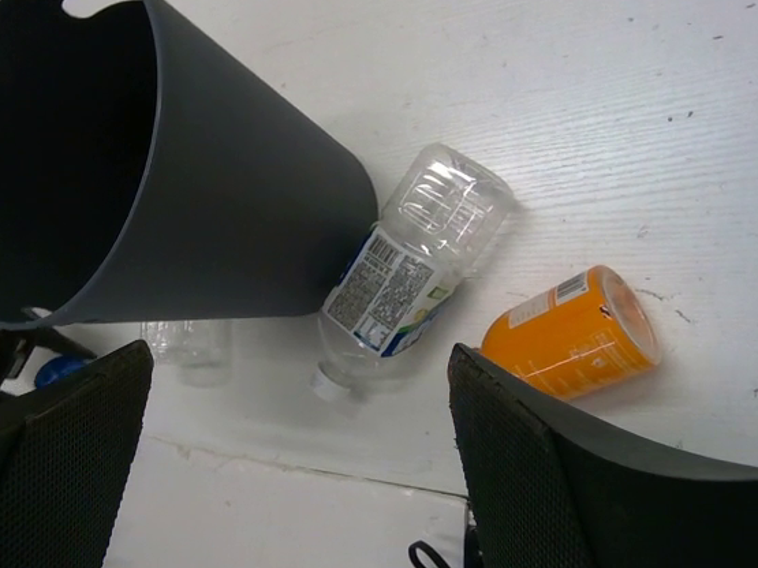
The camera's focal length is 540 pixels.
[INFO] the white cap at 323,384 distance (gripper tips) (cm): 25
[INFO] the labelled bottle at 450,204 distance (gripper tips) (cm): 22
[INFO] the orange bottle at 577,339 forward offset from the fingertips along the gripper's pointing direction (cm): 8
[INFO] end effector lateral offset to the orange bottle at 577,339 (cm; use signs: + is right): +14
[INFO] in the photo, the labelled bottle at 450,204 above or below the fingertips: above
